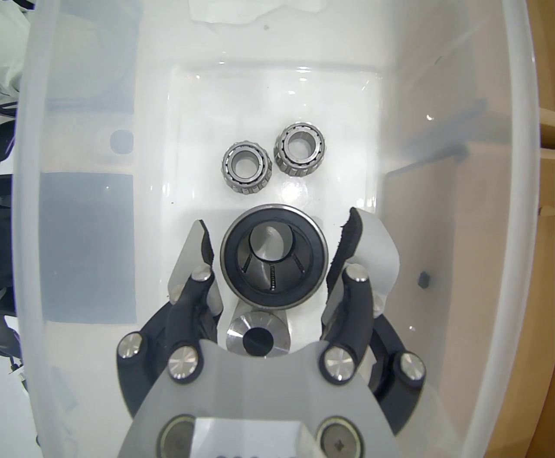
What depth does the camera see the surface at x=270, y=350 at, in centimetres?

approx. 11.9 centimetres

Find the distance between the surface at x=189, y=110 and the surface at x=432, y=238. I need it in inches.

approx. 7.5 inches

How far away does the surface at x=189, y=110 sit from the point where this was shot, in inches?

approx. 6.4 inches

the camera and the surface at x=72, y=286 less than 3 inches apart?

no

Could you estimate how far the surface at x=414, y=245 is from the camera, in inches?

approx. 4.8 inches

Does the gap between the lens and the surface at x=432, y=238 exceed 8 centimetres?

yes

